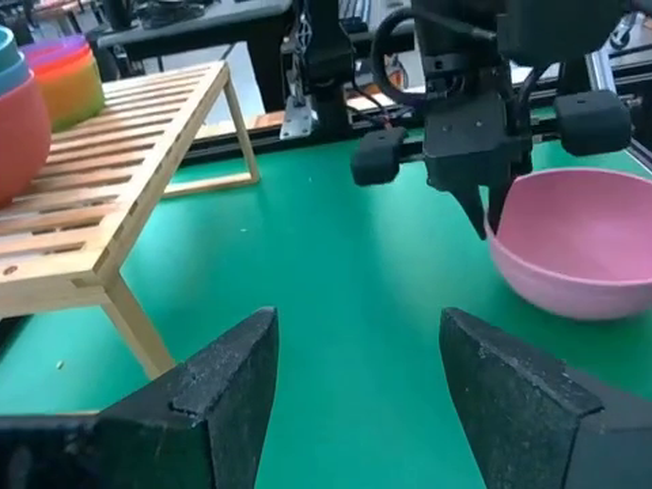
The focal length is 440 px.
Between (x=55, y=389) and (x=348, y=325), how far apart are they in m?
0.277

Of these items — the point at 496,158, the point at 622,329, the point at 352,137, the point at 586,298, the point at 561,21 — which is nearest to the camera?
the point at 561,21

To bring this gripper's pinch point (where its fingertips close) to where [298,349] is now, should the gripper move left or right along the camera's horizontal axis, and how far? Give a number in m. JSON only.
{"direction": "left", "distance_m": 0.033}

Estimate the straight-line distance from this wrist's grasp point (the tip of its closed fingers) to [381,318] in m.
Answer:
0.294

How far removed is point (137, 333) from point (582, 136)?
0.311m

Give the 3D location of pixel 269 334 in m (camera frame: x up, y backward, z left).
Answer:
(-0.019, -0.092, 0.012)

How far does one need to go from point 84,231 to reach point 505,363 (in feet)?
0.869

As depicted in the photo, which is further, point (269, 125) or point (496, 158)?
point (269, 125)

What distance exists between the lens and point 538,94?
2.186 feet

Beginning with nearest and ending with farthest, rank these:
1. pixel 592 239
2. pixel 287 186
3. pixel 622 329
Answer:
pixel 622 329, pixel 592 239, pixel 287 186

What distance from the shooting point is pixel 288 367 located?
0.373m

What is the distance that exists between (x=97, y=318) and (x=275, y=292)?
0.196 m

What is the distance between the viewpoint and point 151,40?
1.002 metres

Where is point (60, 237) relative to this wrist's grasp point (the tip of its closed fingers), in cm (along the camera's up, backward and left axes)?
(2.5, -15.8, 17.3)

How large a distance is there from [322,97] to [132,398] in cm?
65.4

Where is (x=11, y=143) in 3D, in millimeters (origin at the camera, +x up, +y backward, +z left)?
(67, -287, 209)

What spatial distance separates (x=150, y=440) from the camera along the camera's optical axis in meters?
0.043

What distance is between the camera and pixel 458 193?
349 mm

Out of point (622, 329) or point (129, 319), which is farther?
point (622, 329)

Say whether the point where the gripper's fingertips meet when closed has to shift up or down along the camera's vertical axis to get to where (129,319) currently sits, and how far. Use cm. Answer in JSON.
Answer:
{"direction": "down", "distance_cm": 2.6}

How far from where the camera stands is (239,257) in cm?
50.4

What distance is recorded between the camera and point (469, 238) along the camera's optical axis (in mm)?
461

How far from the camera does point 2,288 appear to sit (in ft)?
0.796

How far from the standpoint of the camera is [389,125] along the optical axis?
2.223 feet

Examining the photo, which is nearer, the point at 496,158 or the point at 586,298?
the point at 496,158

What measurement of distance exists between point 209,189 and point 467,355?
593 mm

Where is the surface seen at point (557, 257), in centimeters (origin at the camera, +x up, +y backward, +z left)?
(-1.2, -39.8, -20.9)
